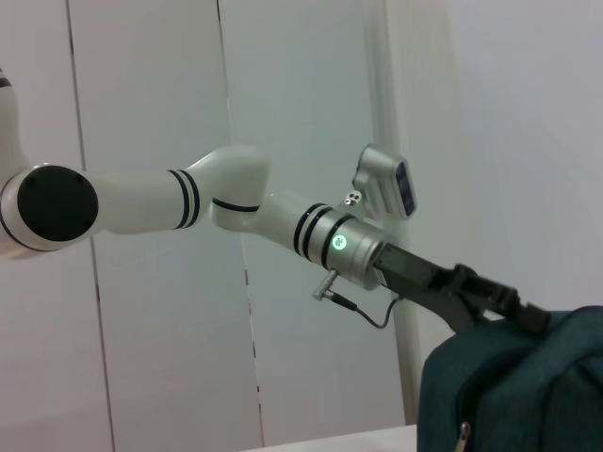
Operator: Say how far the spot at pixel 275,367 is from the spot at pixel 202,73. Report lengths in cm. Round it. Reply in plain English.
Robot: About 82 cm apart.
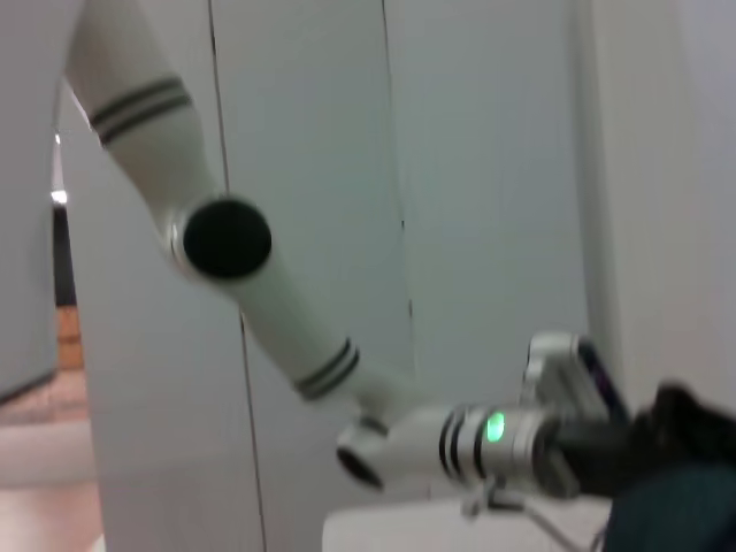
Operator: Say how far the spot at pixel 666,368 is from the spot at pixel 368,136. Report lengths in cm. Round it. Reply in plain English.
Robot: About 79 cm apart.
